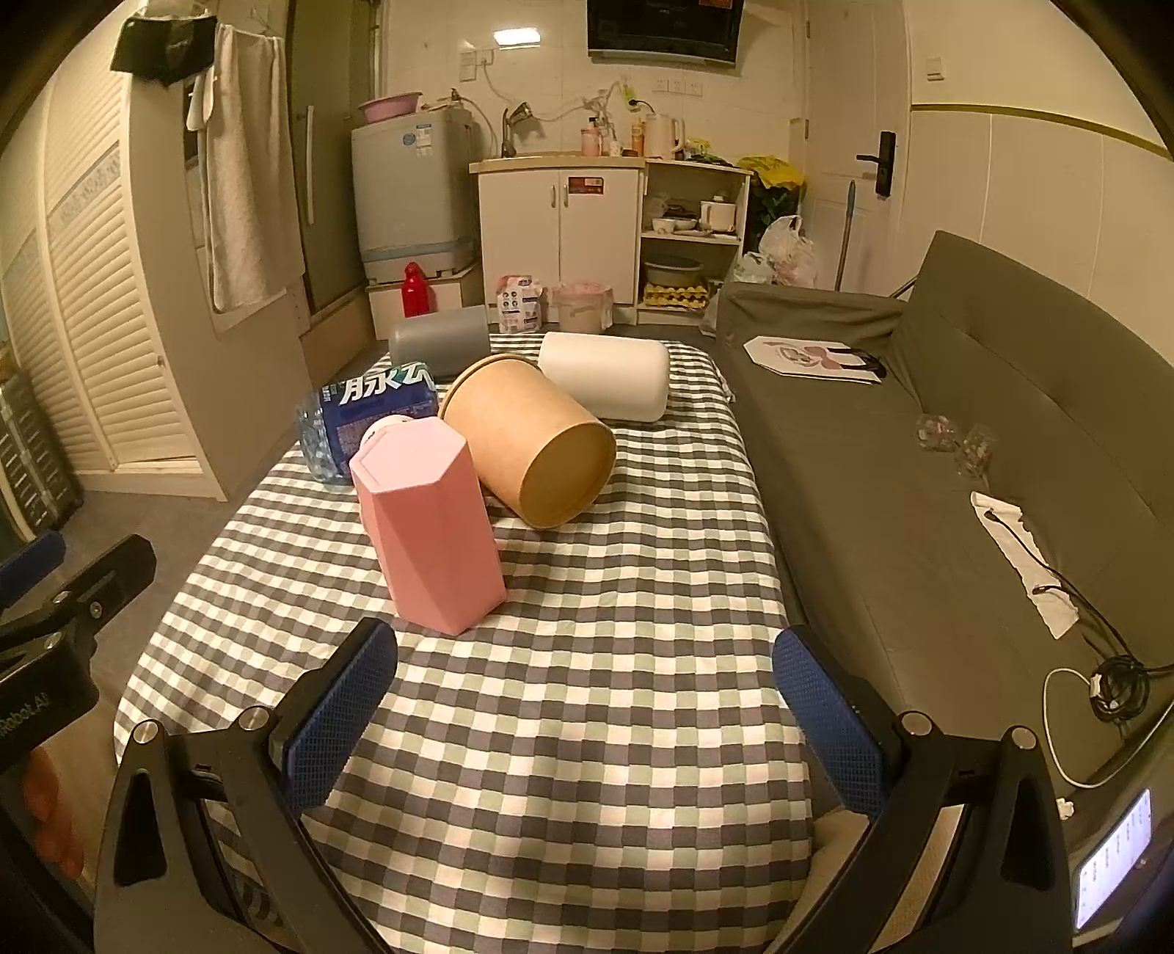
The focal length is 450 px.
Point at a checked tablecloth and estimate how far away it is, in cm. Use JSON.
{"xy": [558, 661], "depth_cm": 21.0}
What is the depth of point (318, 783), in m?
0.058
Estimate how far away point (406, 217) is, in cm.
160.4
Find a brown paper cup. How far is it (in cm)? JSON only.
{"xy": [533, 441], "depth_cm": 23.8}
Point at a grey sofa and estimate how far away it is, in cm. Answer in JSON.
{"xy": [918, 456], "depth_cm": 70.7}
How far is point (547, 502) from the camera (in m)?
0.264
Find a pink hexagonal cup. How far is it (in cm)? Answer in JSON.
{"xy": [430, 525], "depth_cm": 17.8}
